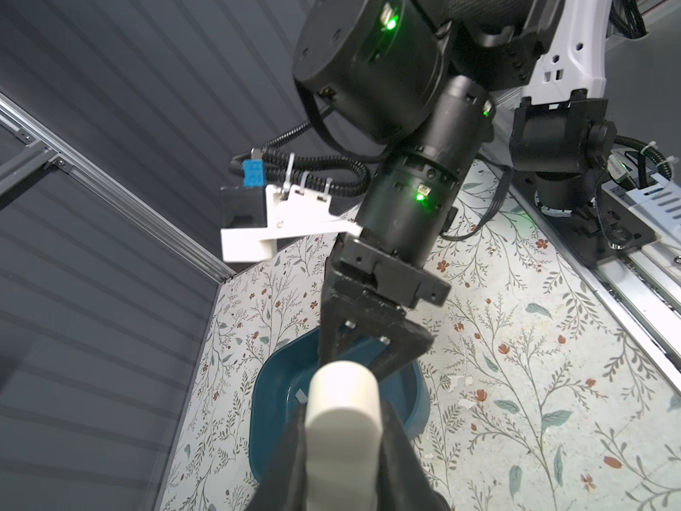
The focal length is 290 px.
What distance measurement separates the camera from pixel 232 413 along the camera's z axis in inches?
20.29

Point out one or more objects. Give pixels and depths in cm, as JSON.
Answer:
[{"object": "cream stapler", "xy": [341, 398], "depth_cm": 7.8}]

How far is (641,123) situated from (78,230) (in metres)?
0.985

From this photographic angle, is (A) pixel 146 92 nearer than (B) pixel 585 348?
No

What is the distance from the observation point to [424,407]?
1.010 feet

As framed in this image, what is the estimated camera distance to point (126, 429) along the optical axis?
0.529 m

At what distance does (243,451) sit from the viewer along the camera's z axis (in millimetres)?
457

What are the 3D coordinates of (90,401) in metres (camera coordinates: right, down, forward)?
(-0.437, 0.238, 0.501)

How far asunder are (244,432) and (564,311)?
0.489m

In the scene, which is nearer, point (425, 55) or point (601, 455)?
point (425, 55)

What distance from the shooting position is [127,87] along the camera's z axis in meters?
0.541

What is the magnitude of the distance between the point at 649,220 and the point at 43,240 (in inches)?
36.50

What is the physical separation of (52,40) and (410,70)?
0.682 meters

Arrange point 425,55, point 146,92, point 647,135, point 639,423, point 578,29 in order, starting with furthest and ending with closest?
point 146,92
point 647,135
point 578,29
point 639,423
point 425,55

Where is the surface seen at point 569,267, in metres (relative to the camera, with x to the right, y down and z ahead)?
(0.276, 0.014, 0.345)

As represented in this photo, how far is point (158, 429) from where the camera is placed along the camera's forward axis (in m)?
0.573

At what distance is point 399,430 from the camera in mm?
79

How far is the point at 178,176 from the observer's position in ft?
2.193
